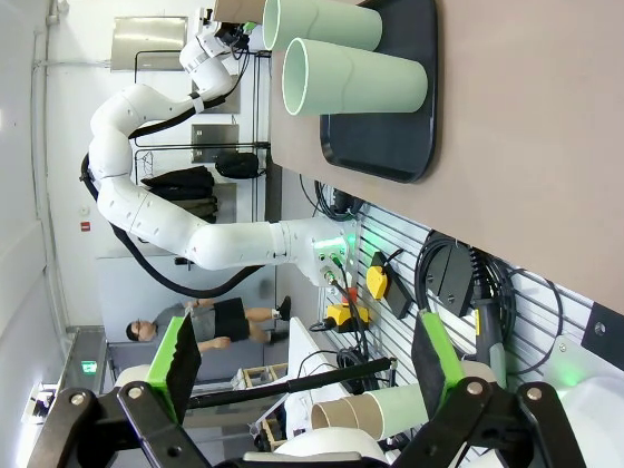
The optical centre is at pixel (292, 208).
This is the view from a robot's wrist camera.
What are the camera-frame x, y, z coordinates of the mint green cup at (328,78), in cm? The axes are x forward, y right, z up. (40.5, 3.6, 13.8)
